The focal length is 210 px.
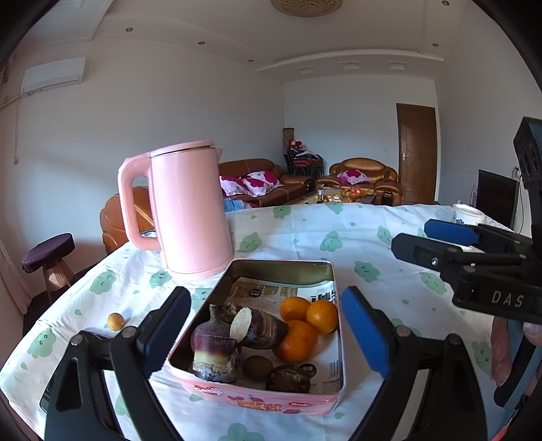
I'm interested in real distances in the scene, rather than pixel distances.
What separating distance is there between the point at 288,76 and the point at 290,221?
4750 millimetres

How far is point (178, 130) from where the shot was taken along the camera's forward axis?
2.375 metres

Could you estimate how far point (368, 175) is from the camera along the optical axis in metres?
3.381

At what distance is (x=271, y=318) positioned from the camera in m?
0.179

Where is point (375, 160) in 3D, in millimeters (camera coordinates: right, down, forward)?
(2103, -1354, 3391)

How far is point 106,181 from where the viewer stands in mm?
1737

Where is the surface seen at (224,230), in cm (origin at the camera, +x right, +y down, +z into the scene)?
(-7.6, -0.3, 37.5)

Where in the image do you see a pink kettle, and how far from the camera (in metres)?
(186, 210), 0.315 metres

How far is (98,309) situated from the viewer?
0.238 meters

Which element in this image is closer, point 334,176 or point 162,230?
point 162,230

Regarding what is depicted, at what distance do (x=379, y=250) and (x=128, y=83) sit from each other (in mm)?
2879

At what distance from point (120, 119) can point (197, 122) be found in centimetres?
119.3

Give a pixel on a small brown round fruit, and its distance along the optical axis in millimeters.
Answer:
(257, 367), 162 millimeters

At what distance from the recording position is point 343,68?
296.7cm

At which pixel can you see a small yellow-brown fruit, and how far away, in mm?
(116, 321), 212 mm

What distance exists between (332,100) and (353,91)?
0.545 m

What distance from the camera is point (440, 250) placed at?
9.1cm

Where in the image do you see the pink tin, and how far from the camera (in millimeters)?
(257, 397), 119 millimeters

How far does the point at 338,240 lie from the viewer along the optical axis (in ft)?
1.425

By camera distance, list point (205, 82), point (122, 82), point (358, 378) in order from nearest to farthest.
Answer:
1. point (358, 378)
2. point (122, 82)
3. point (205, 82)

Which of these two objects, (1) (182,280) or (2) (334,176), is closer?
(1) (182,280)
